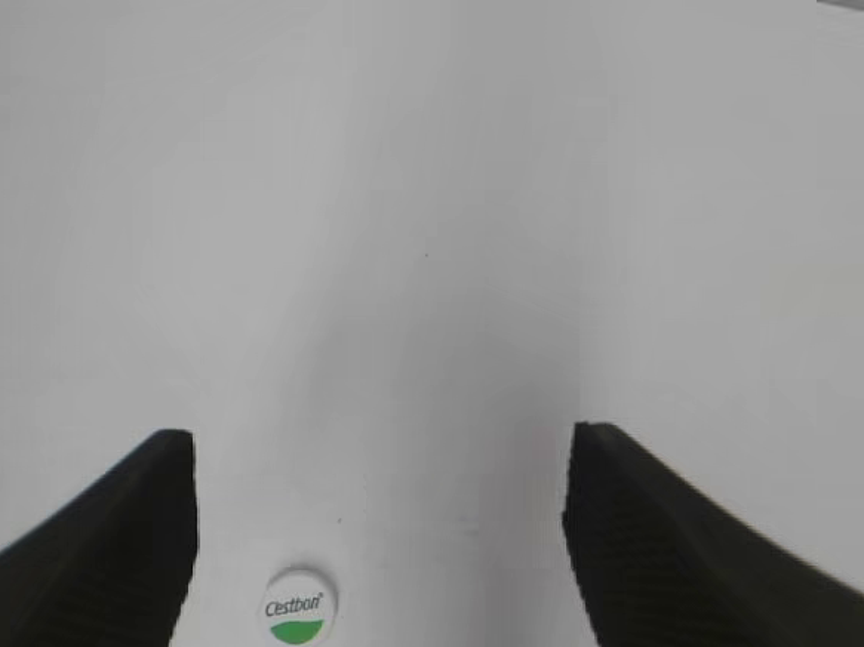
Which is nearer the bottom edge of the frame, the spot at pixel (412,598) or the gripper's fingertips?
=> the spot at pixel (412,598)
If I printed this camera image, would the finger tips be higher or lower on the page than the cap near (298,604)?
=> higher
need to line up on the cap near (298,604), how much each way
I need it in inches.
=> left: 1.3 and down: 6.1
